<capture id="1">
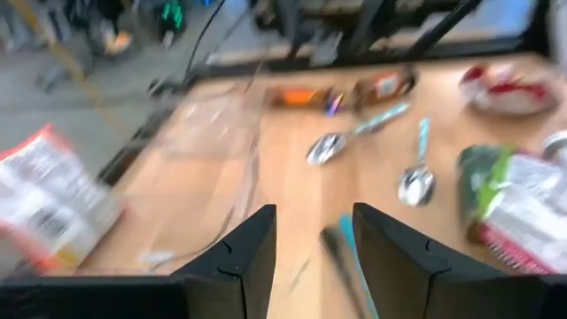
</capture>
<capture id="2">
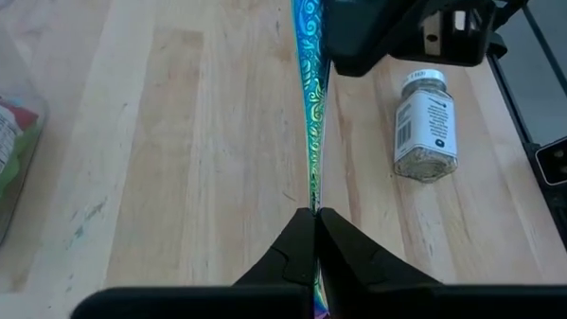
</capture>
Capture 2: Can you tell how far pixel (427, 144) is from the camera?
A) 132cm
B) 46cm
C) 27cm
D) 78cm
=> C)
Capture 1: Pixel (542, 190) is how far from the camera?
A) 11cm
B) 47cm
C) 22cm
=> C)
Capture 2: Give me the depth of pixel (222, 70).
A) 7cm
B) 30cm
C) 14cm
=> B)
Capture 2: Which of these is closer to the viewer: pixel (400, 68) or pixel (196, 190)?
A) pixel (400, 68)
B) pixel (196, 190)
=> B)
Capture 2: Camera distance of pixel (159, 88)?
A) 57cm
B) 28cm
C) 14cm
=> B)
